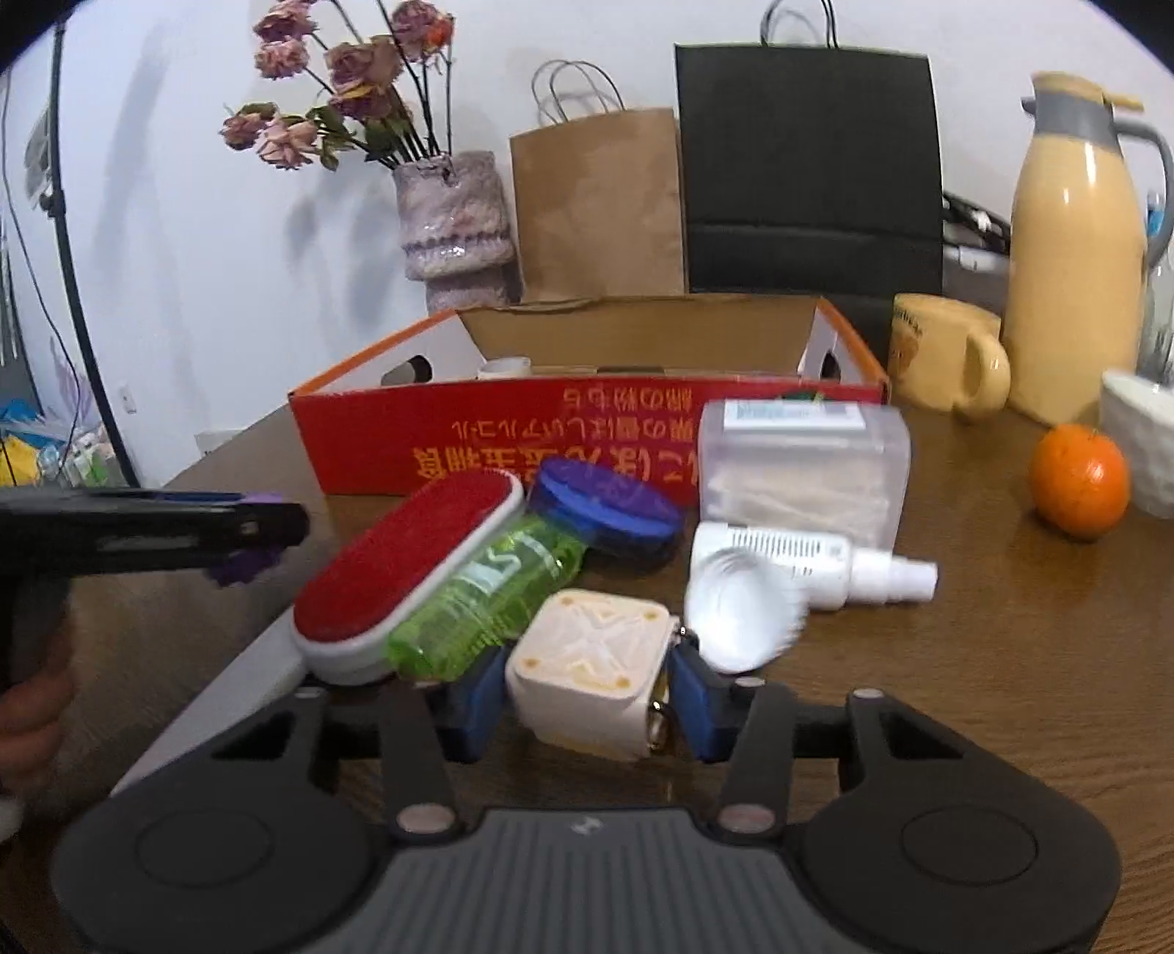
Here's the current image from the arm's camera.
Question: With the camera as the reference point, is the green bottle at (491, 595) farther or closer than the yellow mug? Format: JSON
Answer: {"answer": "closer"}

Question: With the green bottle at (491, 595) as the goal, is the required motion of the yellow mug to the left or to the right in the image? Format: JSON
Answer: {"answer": "left"}

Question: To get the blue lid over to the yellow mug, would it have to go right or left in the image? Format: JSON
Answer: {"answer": "right"}

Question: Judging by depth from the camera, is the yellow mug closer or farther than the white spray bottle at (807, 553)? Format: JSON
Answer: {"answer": "farther"}

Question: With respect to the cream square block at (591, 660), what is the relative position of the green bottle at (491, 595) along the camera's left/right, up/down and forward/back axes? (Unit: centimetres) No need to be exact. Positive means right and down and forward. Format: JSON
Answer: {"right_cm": -3, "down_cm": -1, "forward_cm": 5}

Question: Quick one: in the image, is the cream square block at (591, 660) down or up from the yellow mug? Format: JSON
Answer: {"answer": "down"}

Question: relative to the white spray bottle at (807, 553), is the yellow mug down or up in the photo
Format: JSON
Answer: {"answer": "up"}

